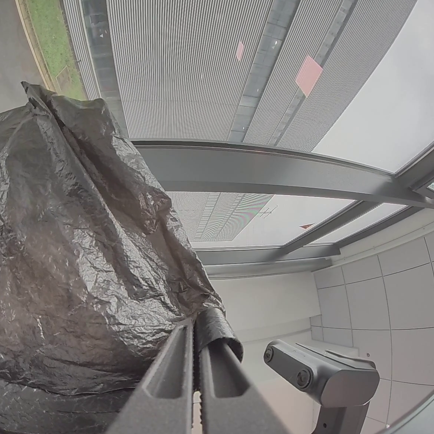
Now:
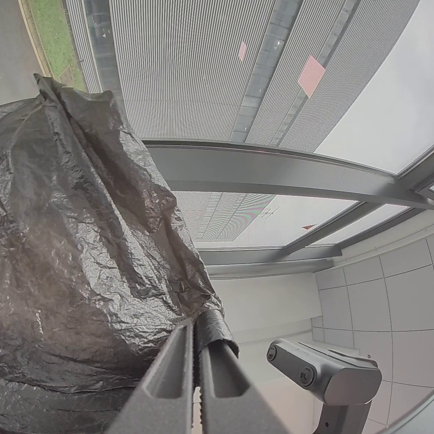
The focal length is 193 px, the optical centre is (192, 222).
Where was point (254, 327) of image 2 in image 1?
[253, 326]
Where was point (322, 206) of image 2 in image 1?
[320, 205]
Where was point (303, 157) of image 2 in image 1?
[301, 157]
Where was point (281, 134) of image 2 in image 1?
[279, 133]
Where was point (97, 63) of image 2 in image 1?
[94, 63]
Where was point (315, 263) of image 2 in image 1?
[313, 262]
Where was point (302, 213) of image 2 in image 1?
[300, 212]
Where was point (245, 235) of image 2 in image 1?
[243, 235]
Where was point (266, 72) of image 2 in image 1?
[263, 72]
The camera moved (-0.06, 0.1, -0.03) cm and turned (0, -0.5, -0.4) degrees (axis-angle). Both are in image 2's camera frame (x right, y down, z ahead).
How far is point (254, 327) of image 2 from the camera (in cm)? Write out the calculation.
Same point in image 1: (253, 326)
Lens distortion: too large to triangulate
Depth by eye ~ 244.4 cm
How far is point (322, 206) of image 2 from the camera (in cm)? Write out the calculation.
Same point in image 1: (320, 205)
Lens distortion: too large to triangulate
Depth by eye ~ 118.8 cm
